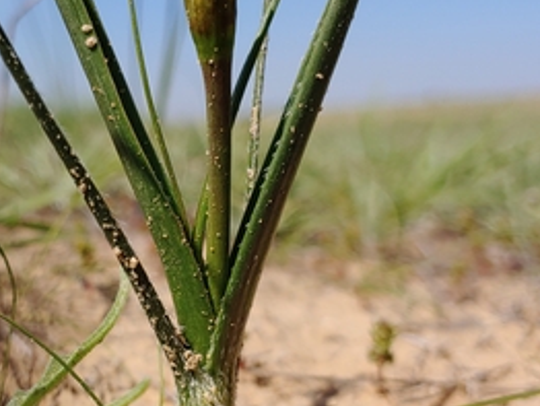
how far is it pixel x=209, y=295 to the plant stem near x=219, y=172
Use centimeters. Return JSON.
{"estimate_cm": 2.3}
Looking at this photo, what's the depth of the plant stem near x=219, y=172? Use centimeters. Return JSON.
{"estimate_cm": 16.9}
What is the true 3D distance from pixel x=203, y=341 to pixel x=221, y=332? Use centimeters. Return JSON.
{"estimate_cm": 0.4}
How far from the camera would you say pixel x=221, y=332 is? Use centimeters. Return JSON.
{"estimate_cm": 17.4}
Determine whether pixel x=209, y=295 is positioned at a distance of less than 9 cm from the camera. Return JSON.
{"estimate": false}
Estimate how far from the lens pixel x=203, y=341 is. Use centimeters. Return JSON.
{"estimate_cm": 17.7}
Pixel x=213, y=17 is how far from the camera? Use centimeters. Return JSON.
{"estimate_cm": 15.5}
